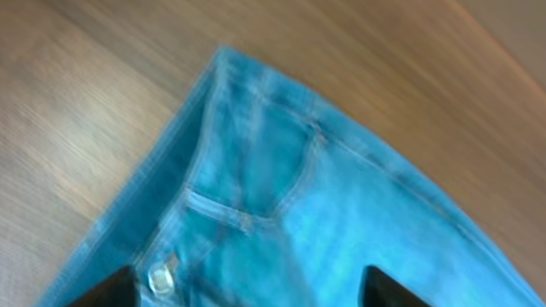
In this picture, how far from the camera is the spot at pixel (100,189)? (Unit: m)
Roughly 0.248 metres from the viewpoint.

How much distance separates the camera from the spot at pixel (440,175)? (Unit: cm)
The camera is 35.2 centimetres from the spot at pixel (440,175).

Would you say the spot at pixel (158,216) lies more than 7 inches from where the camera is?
yes

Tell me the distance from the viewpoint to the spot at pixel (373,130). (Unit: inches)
It's 13.0 inches away.

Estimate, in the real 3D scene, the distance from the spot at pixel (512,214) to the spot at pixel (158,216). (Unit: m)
Roughly 0.362 metres in a straight line.

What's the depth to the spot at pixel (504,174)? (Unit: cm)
Around 38.0 centimetres.

